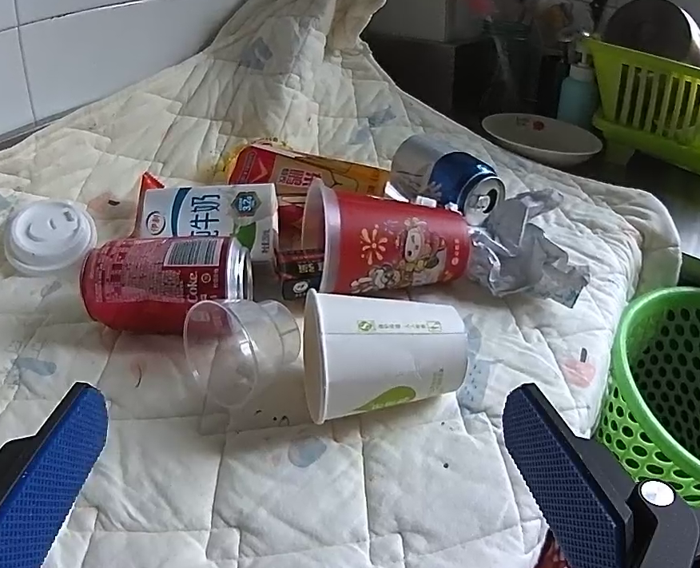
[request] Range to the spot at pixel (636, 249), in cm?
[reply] About 45.3 cm
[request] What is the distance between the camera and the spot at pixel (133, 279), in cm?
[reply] About 29.6 cm
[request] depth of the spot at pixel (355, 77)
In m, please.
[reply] About 0.644 m
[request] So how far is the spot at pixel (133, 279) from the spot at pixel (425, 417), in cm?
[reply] About 20.2 cm
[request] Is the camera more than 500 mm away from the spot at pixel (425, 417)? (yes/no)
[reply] No
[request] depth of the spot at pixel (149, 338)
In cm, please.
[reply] About 32.8 cm
